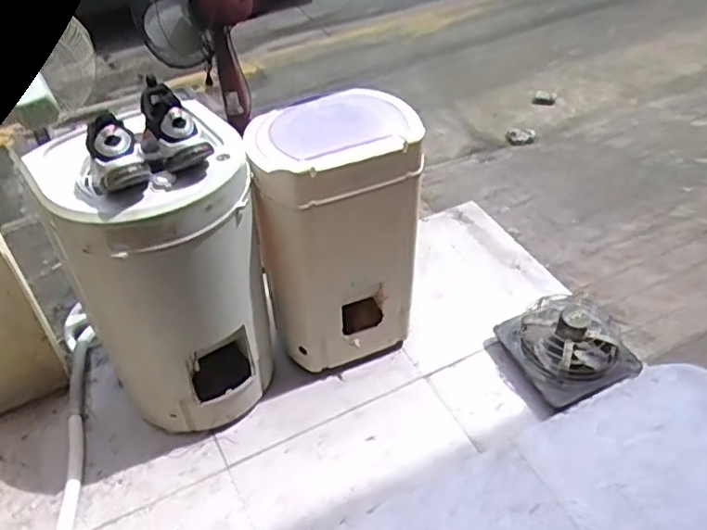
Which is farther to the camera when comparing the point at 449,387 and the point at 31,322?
the point at 449,387

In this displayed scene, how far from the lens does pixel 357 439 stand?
1.881m

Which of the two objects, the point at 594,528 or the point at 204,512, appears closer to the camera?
the point at 594,528

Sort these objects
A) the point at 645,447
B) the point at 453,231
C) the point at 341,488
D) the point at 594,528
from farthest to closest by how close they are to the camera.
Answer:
1. the point at 453,231
2. the point at 341,488
3. the point at 645,447
4. the point at 594,528

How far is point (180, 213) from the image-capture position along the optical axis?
1.301 m

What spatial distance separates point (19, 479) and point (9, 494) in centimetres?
4.4

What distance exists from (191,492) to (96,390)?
0.454m

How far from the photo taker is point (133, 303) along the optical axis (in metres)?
1.466

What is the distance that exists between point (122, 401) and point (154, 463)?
0.242 meters

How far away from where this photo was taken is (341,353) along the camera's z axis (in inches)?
76.07

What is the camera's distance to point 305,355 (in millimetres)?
1905

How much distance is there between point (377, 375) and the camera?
199.7 centimetres

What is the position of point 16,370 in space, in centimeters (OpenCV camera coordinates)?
(-92.2, 28.8, 180.4)

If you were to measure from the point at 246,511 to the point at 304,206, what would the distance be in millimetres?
797

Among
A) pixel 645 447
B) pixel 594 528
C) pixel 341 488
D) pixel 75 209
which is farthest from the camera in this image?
pixel 341 488

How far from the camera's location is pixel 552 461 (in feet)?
5.073

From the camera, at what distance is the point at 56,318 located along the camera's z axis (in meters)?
2.436

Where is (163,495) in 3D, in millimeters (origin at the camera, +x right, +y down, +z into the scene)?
(-496, 603, 1726)

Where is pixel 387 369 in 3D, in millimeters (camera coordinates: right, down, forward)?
(103, 318, 2013)

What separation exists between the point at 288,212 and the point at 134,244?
363 millimetres

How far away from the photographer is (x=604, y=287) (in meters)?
2.589

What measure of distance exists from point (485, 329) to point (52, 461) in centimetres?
131.5
